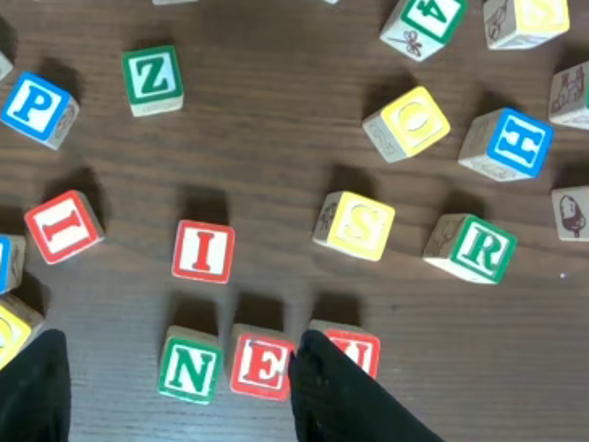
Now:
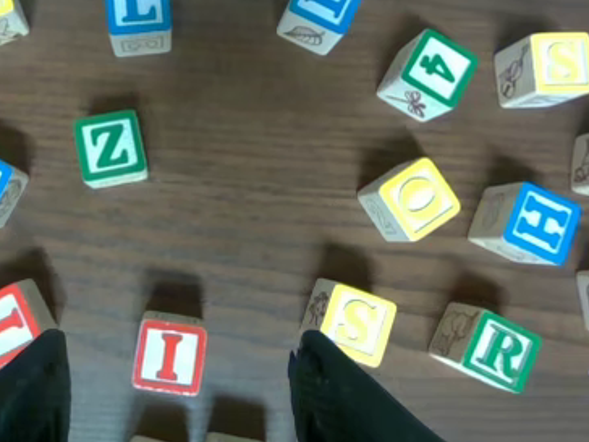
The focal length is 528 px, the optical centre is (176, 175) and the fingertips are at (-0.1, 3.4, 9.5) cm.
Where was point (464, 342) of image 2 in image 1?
[451, 242]
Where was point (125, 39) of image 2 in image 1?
out of view
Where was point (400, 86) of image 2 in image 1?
[399, 27]
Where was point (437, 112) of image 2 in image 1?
[432, 50]
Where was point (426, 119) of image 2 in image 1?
[422, 58]
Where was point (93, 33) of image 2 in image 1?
out of view
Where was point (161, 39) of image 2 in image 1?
out of view
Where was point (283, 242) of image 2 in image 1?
[298, 163]
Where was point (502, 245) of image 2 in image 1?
[486, 162]
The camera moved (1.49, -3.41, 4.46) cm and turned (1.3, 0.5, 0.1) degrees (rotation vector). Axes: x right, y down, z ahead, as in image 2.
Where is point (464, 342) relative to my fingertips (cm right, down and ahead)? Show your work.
Match in image 1: (451, 242)
Lens distortion: small
With the camera's turn undone = (451, 242) rotated by (-1.3, -0.5, -0.1) degrees = (446, 253)
Shift in y = 253 − 342 = -89 px
Pixels from centre = 253 − 175 = 78 px
Depth = (focal length × move down − pixels from centre × move ahead) ÷ shift = (528 × (-3.41) − 78 × 4.46) ÷ (-89) = (-1800.48 − 347.88) ÷ (-89) = -2148.36 ÷ (-89) = 24.1 cm
Right of the camera ≈ 13.2 cm
Down from the camera ≈ 7.8 cm
From the fingertips = (right, down, depth) − fingertips = (13.2, 7.8, 24.1) − (-0.1, 3.4, 9.5) = (13.3, 4.4, 14.6) cm
Would closing now pinch that exact spot? no
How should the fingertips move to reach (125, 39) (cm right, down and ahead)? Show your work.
Match in image 1: out of view, so can't triangulate
Depth ≈ 25.3 cm
Right of the camera = (x − centre x) × depth ÷ focal length = (125 − 176) × 25.3 ÷ 528 = -2.4 cm
Down from the camera = (y − centre y) × depth ÷ focal length = (39 − 175) × 25.3 ÷ 528 = -6.5 cm
From the fingertips = (right, down, depth) − fingertips = (-2.4, -6.5, 25.3) − (-0.1, 3.4, 9.5) = (-2.3, -9.9, 15.8) cm
Would closing now pinch that exact spot? no
